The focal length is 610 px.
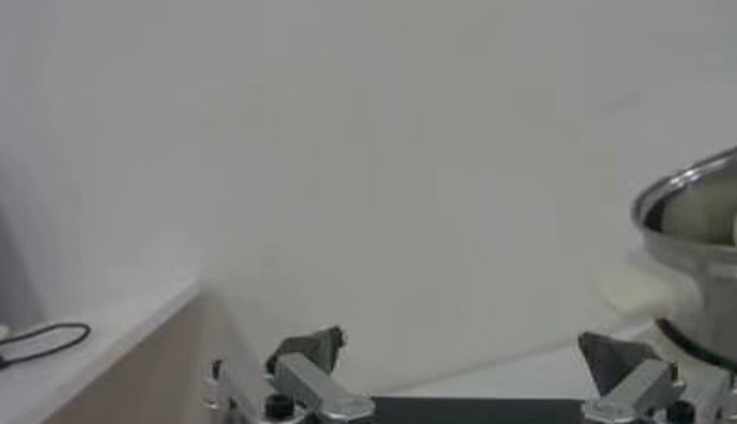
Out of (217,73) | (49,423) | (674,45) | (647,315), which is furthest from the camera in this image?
(49,423)

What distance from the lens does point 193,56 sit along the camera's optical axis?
2.489 feet

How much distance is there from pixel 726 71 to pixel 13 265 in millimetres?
914

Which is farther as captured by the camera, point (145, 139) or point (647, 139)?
point (145, 139)

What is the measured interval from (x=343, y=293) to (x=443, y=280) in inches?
4.98

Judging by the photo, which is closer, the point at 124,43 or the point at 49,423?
the point at 124,43

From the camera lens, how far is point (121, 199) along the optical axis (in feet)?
2.641

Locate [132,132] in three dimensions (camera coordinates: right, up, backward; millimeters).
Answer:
(-289, 99, -788)

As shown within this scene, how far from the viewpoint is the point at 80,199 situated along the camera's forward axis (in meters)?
0.815

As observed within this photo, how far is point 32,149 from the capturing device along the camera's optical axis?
0.816m

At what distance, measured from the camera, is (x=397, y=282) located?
76.0 centimetres

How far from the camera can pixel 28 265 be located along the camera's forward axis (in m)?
0.844

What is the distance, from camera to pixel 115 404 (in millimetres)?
854

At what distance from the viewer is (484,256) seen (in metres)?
0.735

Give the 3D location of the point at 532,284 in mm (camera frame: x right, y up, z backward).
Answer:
(201, -88, -730)

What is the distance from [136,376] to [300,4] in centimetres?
52.3

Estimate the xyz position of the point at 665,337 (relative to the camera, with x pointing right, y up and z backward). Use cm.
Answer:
(19.5, -8.3, -38.2)

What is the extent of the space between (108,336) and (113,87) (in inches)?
12.37

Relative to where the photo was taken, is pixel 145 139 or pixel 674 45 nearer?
pixel 674 45

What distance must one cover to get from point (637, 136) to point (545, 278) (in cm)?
20.2

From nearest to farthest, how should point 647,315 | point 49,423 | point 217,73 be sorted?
point 647,315 → point 217,73 → point 49,423

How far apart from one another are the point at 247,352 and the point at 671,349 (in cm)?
56.7

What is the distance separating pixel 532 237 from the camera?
0.720m
